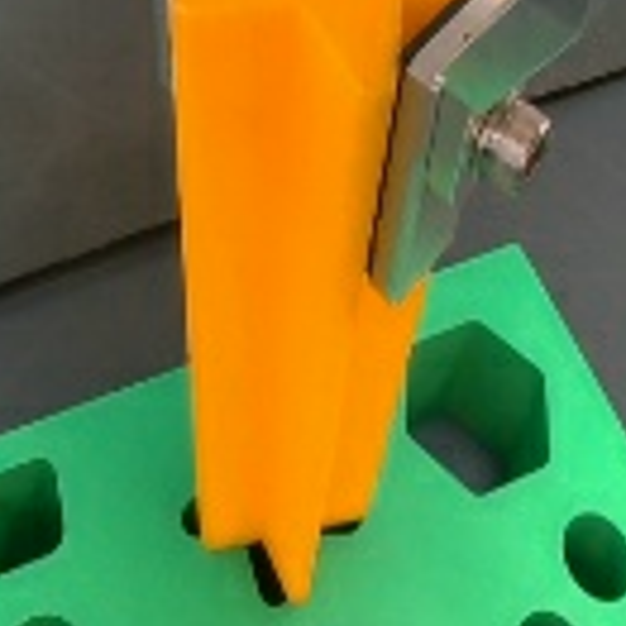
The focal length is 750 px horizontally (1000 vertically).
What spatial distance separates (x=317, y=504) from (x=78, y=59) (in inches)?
8.13

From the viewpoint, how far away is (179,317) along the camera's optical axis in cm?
32.8

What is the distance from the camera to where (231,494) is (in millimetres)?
198

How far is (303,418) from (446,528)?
9.4cm

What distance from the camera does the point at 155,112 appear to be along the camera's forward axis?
0.33m

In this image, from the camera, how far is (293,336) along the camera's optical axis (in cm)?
15.2

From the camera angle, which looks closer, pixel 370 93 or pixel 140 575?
pixel 370 93

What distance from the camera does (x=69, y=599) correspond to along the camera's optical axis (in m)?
0.22

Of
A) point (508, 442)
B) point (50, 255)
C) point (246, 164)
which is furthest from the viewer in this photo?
point (50, 255)

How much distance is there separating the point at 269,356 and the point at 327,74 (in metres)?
0.06

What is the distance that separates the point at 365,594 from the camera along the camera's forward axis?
0.23 meters

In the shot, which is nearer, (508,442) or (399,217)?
(399,217)

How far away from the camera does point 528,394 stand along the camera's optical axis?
27.9 centimetres

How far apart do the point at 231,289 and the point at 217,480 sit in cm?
5.7

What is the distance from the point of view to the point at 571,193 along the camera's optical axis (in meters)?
0.38

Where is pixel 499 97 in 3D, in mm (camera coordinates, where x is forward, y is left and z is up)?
(108, -26, 23)

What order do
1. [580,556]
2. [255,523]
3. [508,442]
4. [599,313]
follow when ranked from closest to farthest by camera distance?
[255,523] → [580,556] → [508,442] → [599,313]

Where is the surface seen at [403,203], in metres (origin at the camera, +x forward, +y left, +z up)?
(0.120, -0.014, 0.013)

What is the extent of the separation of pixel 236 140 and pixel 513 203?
27.5cm

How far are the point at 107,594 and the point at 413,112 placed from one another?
0.16 meters

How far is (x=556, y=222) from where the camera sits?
0.37 meters

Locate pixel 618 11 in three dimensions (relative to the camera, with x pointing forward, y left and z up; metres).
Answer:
(0.427, -0.169, 0.126)
